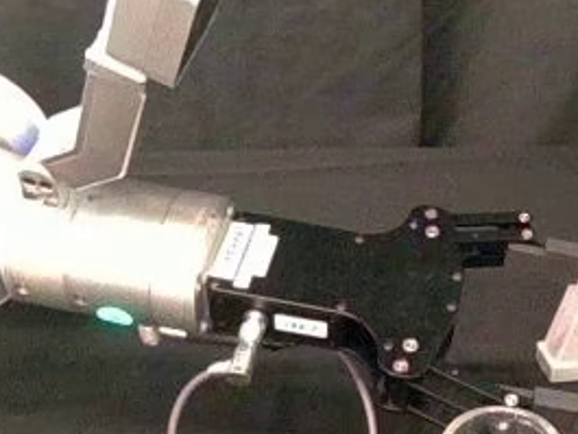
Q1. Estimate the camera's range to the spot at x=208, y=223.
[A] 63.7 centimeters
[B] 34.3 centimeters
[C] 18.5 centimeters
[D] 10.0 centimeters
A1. B

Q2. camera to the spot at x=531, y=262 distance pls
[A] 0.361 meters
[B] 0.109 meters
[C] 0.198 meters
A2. A

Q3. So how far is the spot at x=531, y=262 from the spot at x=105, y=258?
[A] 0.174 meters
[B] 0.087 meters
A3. A

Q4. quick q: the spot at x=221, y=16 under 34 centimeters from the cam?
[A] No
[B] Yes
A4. A

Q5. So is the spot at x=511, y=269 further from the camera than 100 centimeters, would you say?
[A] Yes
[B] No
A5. B

